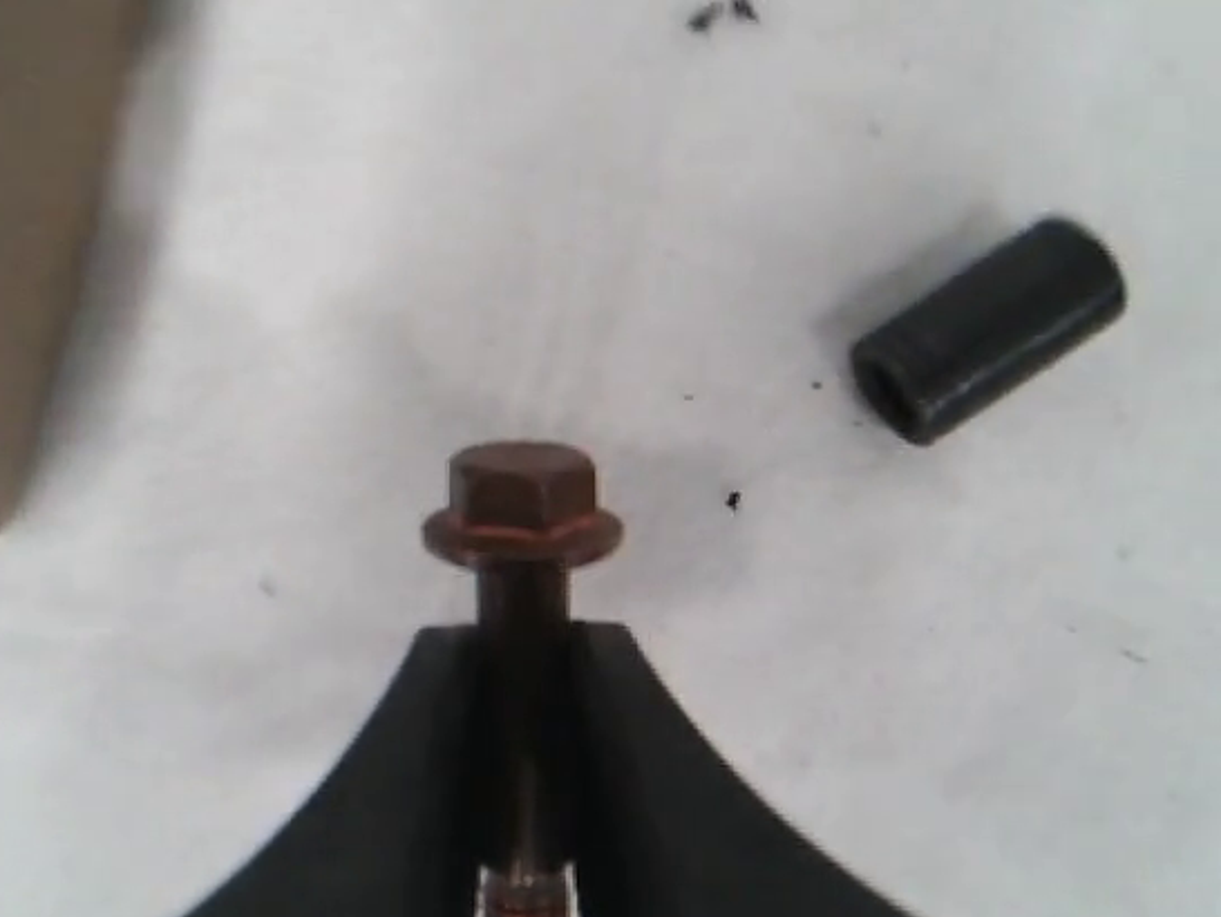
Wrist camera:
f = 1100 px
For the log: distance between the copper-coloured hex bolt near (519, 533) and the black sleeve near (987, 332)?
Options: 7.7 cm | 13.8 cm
7.7 cm
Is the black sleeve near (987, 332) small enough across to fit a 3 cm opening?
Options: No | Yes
Yes
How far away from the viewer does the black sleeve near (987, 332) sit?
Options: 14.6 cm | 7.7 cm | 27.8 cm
14.6 cm
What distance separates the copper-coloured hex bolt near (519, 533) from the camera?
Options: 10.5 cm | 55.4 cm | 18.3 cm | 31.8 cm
10.5 cm
